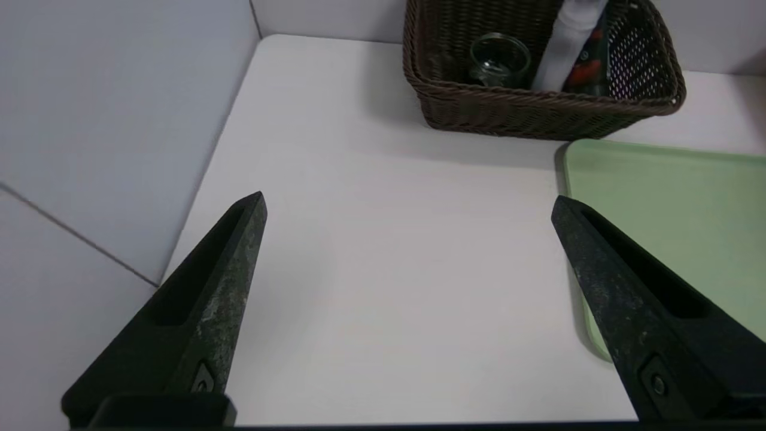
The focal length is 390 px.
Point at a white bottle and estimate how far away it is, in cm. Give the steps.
Location: (575, 23)
Edges: (551, 36), (581, 50)
Size in the image = sqrt((581 - 551)^2 + (50 - 36)^2) = 33 px
Actual size: about 3.5 cm
Distance = focal length * actual size / size in the image = 390 * 3.5 / 33 = 41.4 cm
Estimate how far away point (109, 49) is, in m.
0.288
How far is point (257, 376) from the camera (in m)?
0.348
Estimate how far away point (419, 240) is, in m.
0.418
